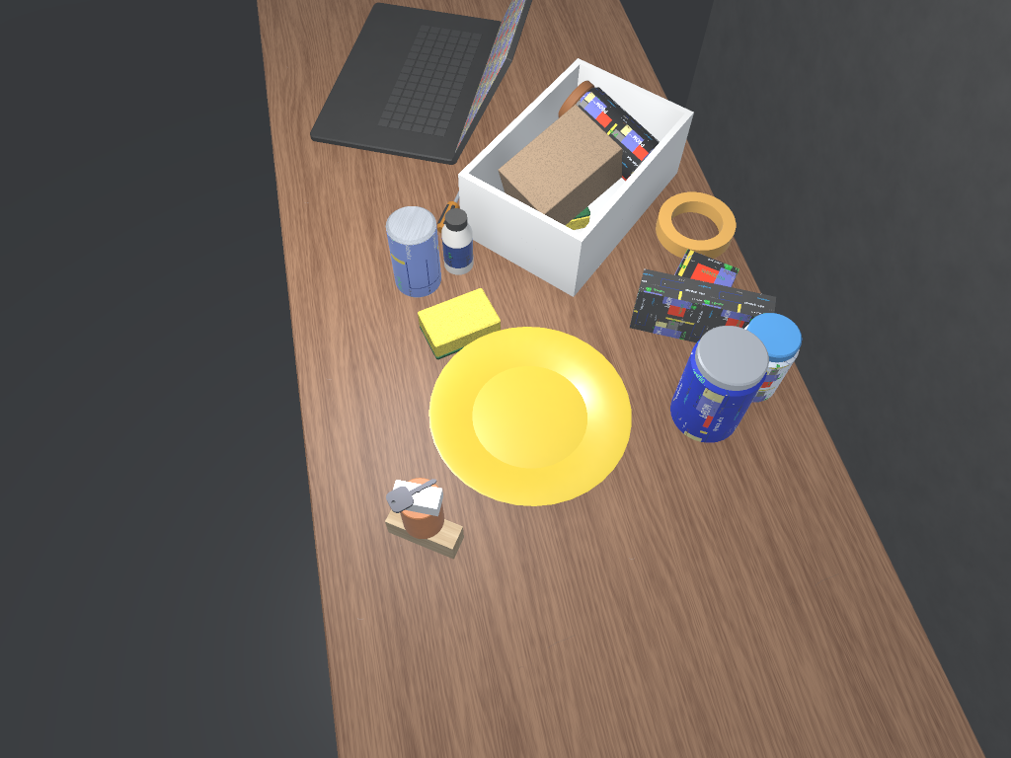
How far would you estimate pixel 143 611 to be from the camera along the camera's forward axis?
158.4 cm

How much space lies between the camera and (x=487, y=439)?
0.988 meters

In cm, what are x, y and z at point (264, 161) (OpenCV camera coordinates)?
(-68.8, -62.0, 222.4)

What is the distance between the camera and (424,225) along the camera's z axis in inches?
39.83

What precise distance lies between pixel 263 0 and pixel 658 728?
1.374 m

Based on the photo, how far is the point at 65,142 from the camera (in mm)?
2251

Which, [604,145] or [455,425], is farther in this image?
[604,145]

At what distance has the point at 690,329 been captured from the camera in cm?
104.8

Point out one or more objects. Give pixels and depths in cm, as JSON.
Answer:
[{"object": "laptop", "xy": [419, 81], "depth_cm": 131.6}, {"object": "plate", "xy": [530, 416], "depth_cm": 100.6}]

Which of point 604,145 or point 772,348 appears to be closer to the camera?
point 772,348

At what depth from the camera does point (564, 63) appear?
4.469ft

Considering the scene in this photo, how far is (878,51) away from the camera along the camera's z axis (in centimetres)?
121.8

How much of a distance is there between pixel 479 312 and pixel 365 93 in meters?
0.500

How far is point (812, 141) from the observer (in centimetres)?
144.3

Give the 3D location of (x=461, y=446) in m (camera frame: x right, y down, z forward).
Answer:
(-0.055, 0.084, 0.975)

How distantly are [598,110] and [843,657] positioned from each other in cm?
76.9

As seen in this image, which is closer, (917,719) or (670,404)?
(917,719)

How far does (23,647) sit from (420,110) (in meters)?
1.297
